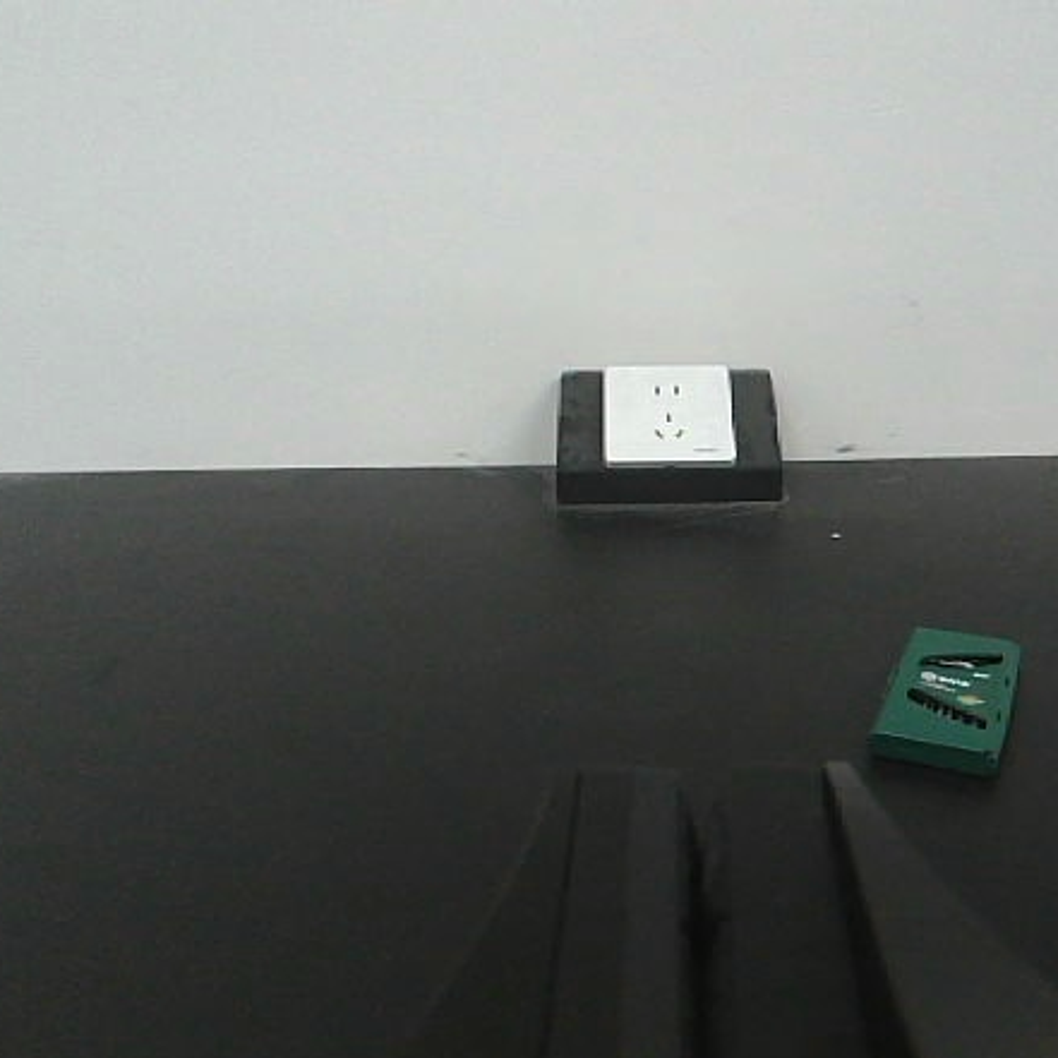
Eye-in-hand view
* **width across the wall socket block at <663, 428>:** 14.1 cm
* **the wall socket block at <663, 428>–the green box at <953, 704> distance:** 33.4 cm
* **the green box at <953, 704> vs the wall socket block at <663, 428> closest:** the green box
